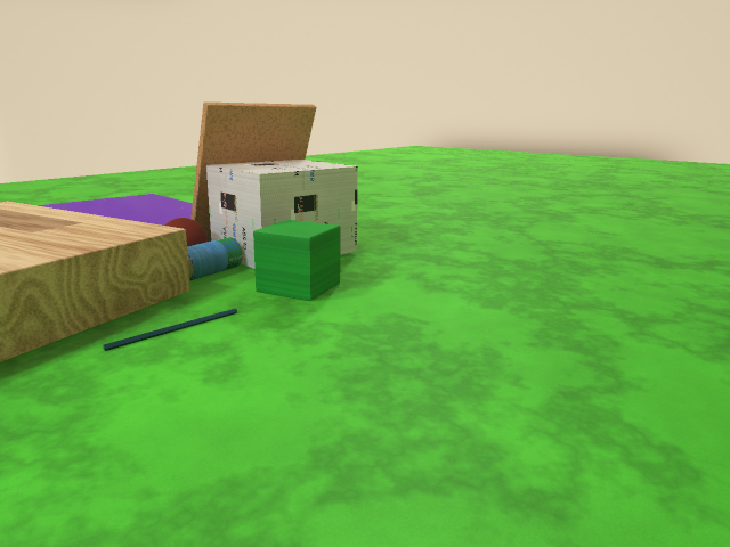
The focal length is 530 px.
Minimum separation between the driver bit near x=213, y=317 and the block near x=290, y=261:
4.0 cm
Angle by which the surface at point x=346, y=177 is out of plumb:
0 deg
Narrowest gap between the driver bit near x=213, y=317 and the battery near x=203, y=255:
7.2 cm
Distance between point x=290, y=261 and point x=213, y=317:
6.7 cm
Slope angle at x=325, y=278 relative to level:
90 deg
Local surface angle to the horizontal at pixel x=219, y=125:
69 deg
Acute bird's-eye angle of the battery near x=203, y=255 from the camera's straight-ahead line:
34 deg
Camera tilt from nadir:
73 deg
